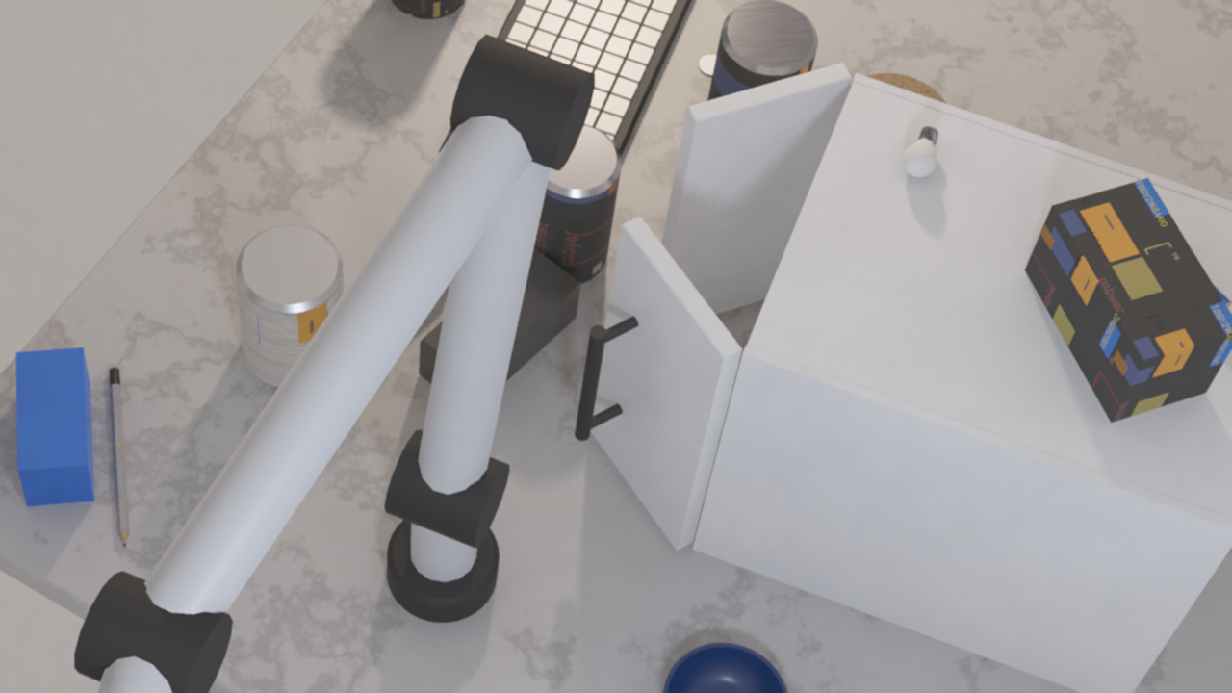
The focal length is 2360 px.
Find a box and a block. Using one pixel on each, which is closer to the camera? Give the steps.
Box: pixel (1130, 299), depth: about 141.1 cm
Block: pixel (54, 426), depth: about 161.8 cm
Compare the depths: 141.1 < 161.8
Answer: box
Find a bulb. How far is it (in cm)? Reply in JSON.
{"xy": [922, 153], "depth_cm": 152.1}
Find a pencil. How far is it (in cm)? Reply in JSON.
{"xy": [119, 454], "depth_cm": 166.3}
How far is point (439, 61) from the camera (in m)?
1.885
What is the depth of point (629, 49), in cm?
189.1
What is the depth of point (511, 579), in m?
1.646
